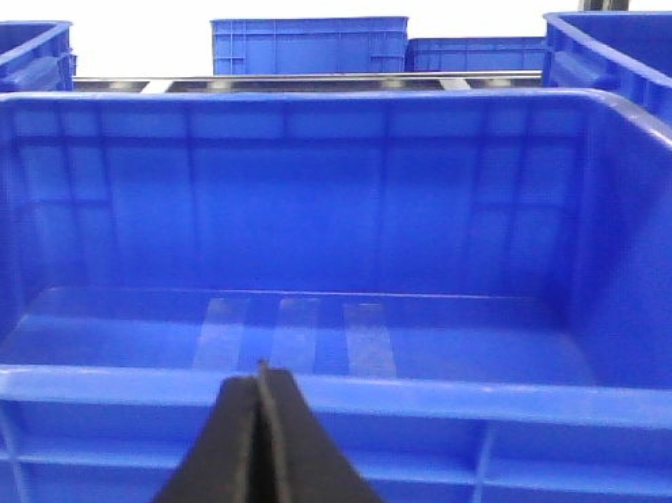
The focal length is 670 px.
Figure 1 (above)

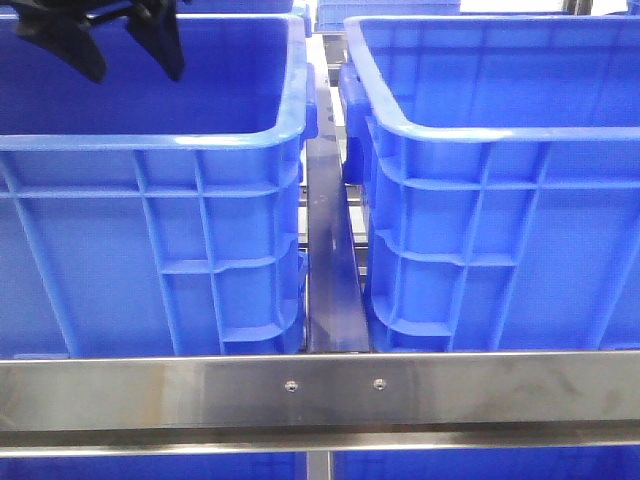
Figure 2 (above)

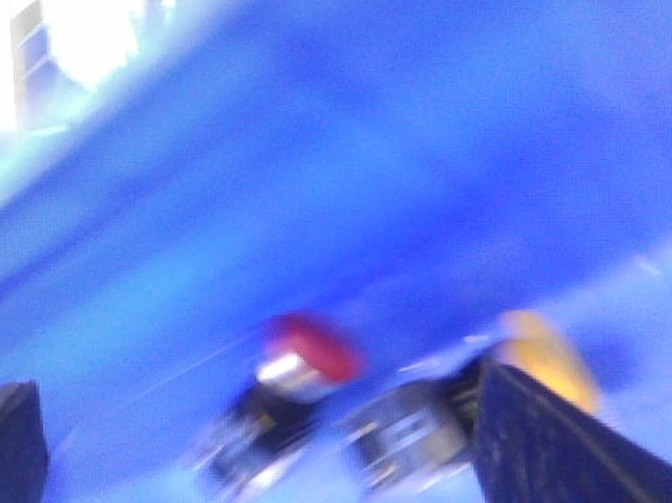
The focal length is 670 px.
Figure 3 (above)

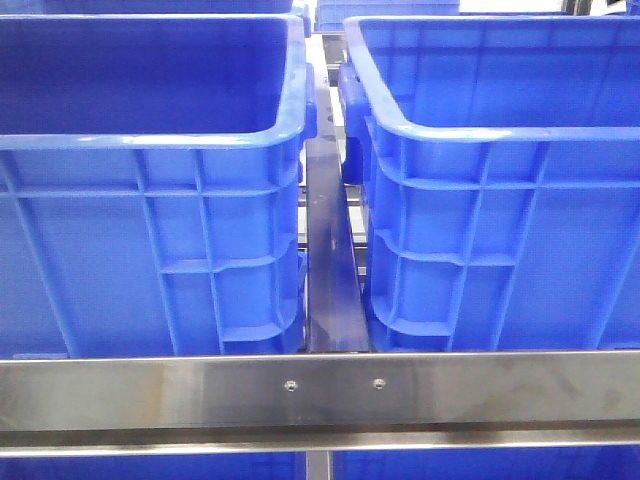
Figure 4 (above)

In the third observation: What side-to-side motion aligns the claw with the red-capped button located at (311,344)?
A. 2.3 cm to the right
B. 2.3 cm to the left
A.
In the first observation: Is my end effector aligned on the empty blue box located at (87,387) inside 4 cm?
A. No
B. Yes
A.
